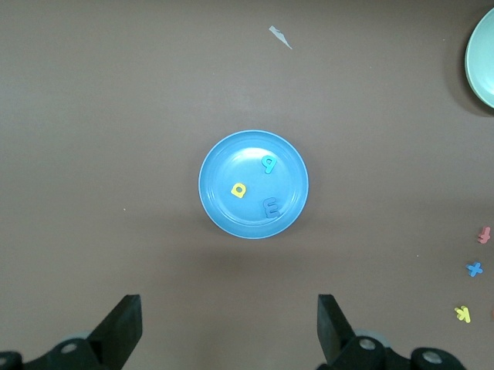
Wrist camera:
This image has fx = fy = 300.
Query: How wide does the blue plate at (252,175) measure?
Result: 7.8 inches
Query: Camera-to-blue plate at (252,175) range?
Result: 22.0 inches
